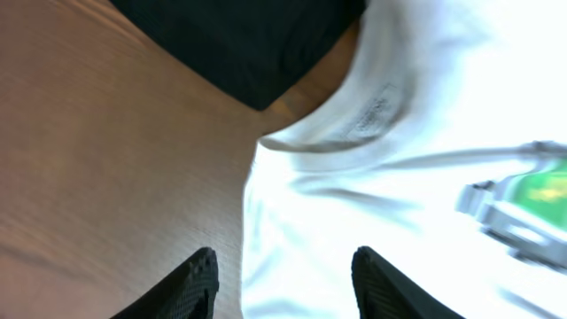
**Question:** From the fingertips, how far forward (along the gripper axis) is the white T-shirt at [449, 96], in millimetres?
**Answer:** around 146 millimetres

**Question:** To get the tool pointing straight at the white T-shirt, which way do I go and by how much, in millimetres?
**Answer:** right: 125 millimetres and up: 20 millimetres

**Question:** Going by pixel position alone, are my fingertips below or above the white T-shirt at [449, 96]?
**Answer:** below

